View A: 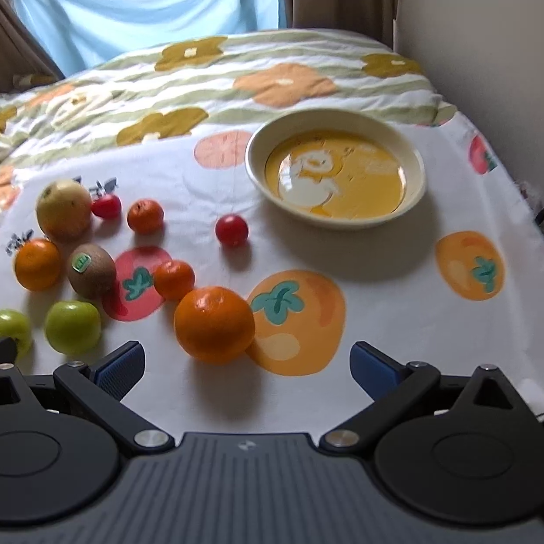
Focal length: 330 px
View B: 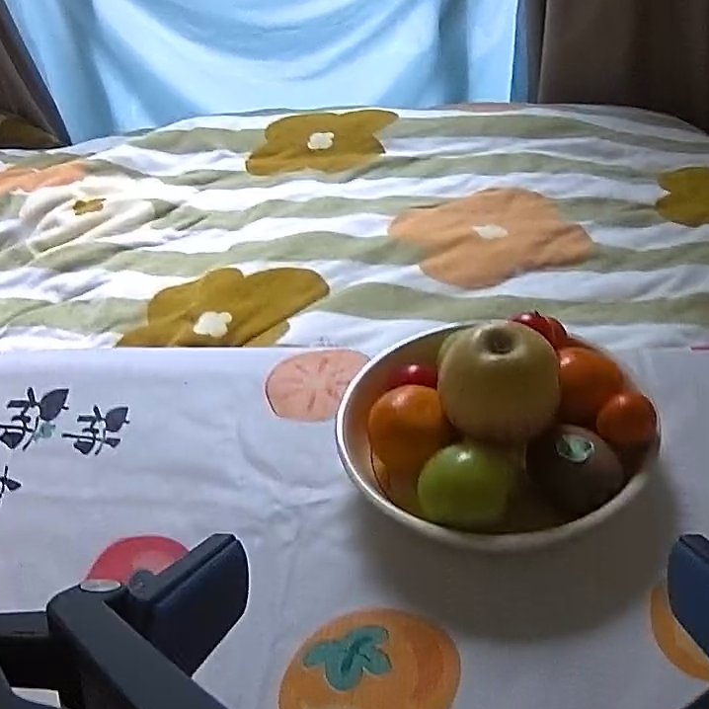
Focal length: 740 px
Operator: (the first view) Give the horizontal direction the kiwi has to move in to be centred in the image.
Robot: Right
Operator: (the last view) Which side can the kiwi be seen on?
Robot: Right
